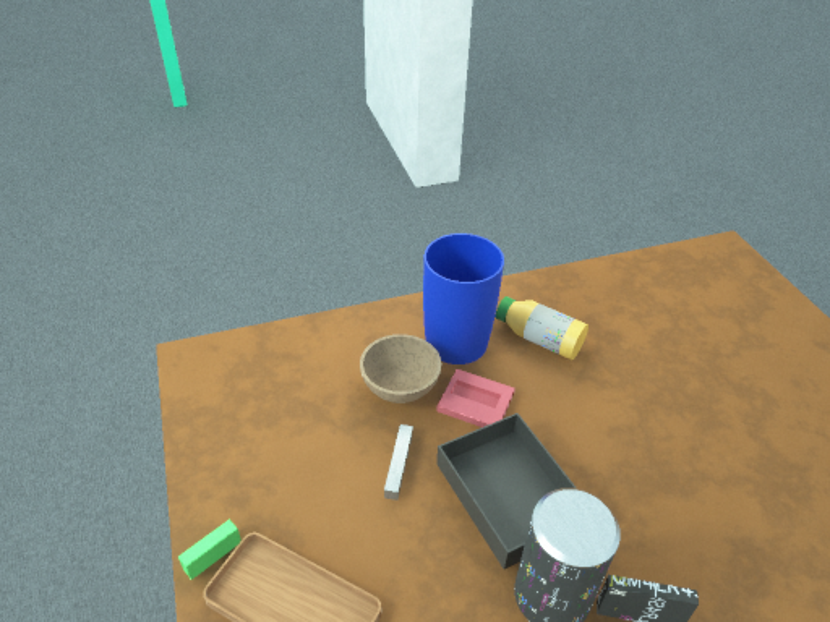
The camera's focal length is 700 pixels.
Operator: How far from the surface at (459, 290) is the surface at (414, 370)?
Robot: 0.119 m.
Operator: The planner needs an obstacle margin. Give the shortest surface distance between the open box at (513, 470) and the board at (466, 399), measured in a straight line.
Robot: 0.006 m.
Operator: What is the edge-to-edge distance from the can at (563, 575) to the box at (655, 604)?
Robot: 0.005 m.
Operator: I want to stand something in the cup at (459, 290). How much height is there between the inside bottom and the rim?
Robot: 0.127 m.
